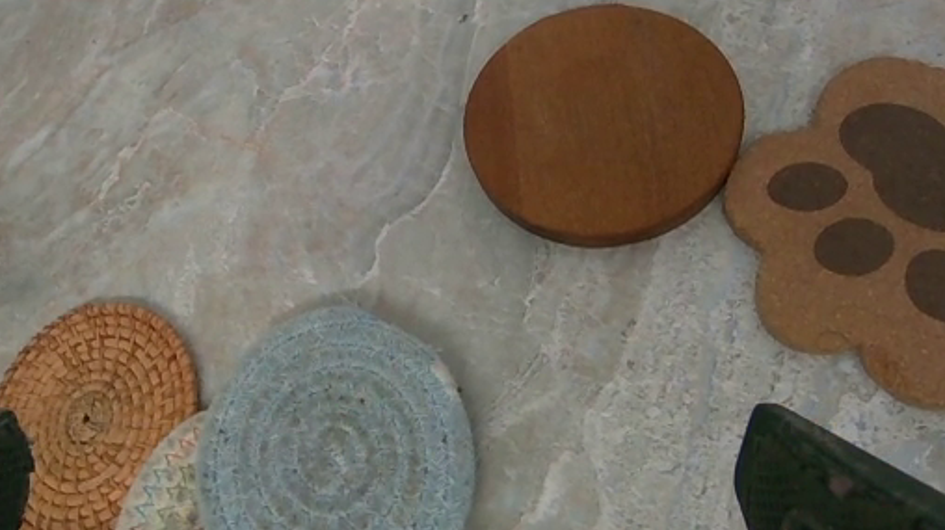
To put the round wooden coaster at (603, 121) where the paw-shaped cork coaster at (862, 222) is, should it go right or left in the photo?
right
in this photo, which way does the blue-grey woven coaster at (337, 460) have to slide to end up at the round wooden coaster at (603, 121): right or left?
right
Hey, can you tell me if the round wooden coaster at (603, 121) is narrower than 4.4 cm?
no
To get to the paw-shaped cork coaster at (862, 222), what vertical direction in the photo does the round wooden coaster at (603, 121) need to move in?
down
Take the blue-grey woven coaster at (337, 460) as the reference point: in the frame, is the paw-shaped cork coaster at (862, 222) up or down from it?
up
